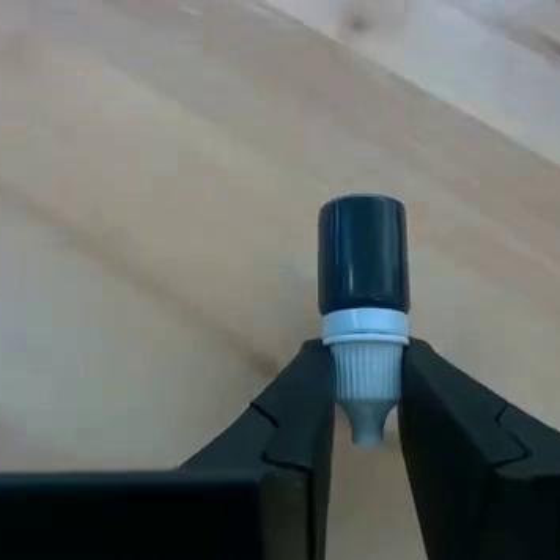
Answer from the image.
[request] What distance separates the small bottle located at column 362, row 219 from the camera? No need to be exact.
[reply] Its depth is about 4 inches.
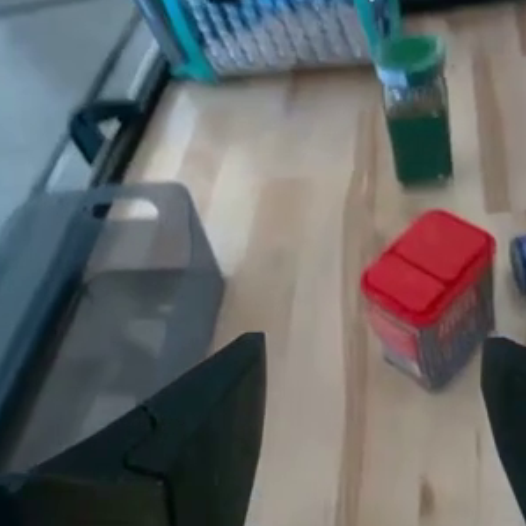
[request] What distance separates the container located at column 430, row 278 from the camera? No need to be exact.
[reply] Its depth is about 11 inches.
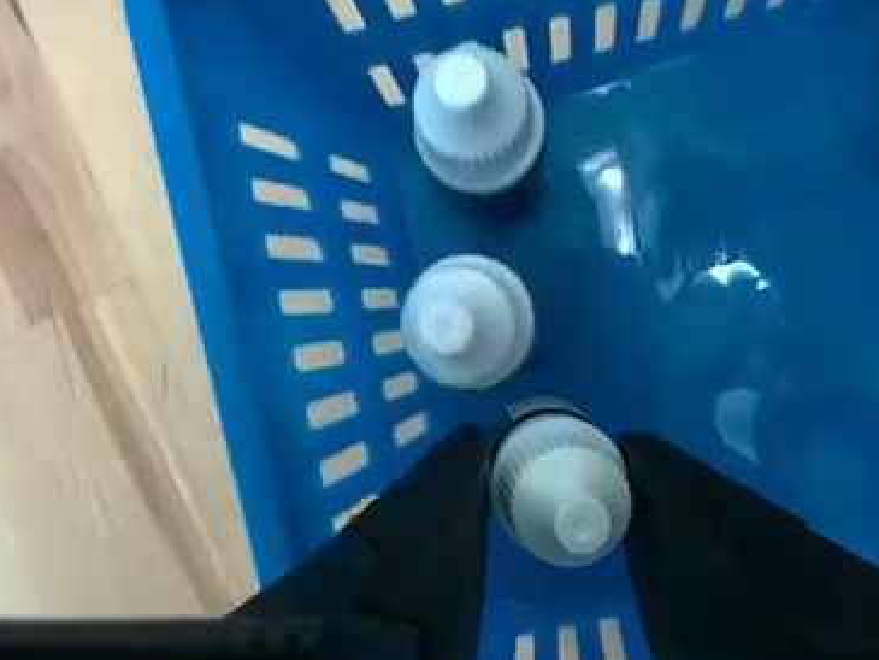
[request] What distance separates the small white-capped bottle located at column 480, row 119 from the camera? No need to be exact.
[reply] Its depth is about 3 inches.
